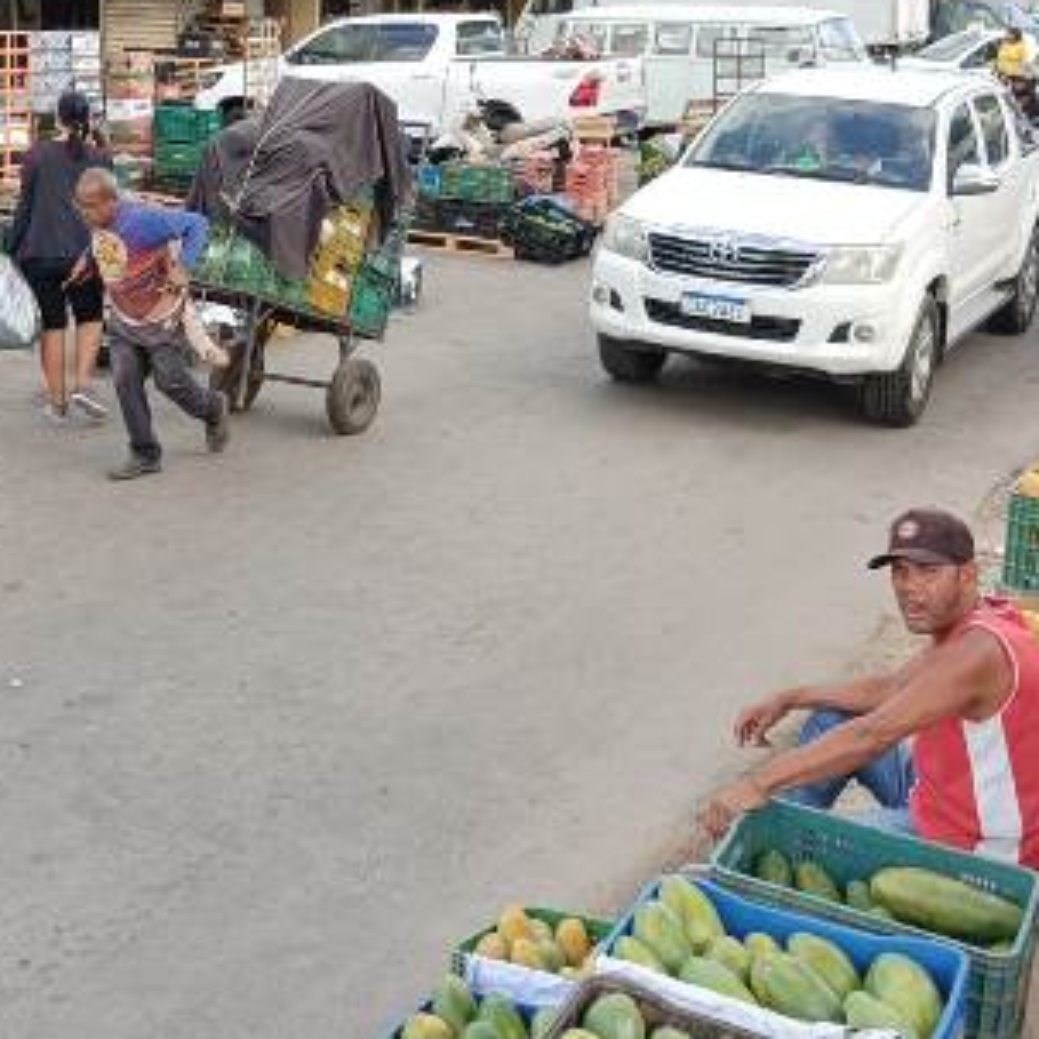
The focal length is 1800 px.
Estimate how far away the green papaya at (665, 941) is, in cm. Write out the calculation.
Endpoints: (640, 906), (685, 961)
Physical size ≈ 14.3 cm
Size in pixels = sqrt((685 - 640)^2 + (961 - 906)^2) = 71 px
Depth = focal length * physical size / size in pixels = 1800 * 14.3 / 71 = 362.5 cm
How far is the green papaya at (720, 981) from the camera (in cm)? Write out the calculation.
Endpoints: (678, 973), (753, 997)
Physical size ≈ 15.0 cm
Size in pixels = sqrt((753 - 678)^2 + (997 - 973)^2) = 79 px
Depth = focal length * physical size / size in pixels = 1800 * 15.0 / 79 = 341.8 cm
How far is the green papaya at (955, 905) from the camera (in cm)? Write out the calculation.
Endpoints: (868, 881), (1021, 928)
Physical size ≈ 35.2 cm
Size in pixels = sqrt((1021 - 868)^2 + (928 - 881)^2) = 160 px
Depth = focal length * physical size / size in pixels = 1800 * 35.2 / 160 = 396.0 cm
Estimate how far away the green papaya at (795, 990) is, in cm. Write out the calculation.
Endpoints: (749, 967), (842, 1010)
Physical size ≈ 19.7 cm
Size in pixels = sqrt((842 - 749)^2 + (1010 - 967)^2) = 102 px
Depth = focal length * physical size / size in pixels = 1800 * 19.7 / 102 = 347.6 cm
